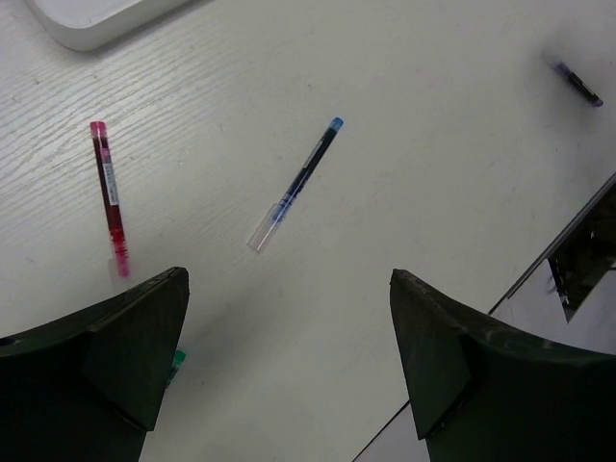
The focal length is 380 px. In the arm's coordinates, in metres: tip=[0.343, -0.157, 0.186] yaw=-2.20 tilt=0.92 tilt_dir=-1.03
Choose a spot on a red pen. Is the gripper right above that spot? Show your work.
Red pen: at (108, 197)
Spot straight below the gripper: (197, 244)
Gap right in the image ≈ -0.064 m
Gap up in the image ≈ 0.035 m
Image right, in the arm's axes = (cos(yaw), sin(yaw)) = (cos(-2.20), sin(-2.20)) = (-0.589, -0.808)
Image up, in the arm's axes = (-sin(yaw), cos(yaw)) = (0.808, -0.589)
Move = gap right * image right + gap up * image up = -0.064 * (-0.589, -0.808) + 0.035 * (0.808, -0.589) = (0.066, 0.031) m
Target = tip + move = (0.343, -0.157) + (0.066, 0.031) = (0.409, -0.126) m
Distance to move = sqrt(0.066^2 + 0.031^2) = 0.073 m
Lined up (within 0.02 m)? 0.073 >= 0.02, so no
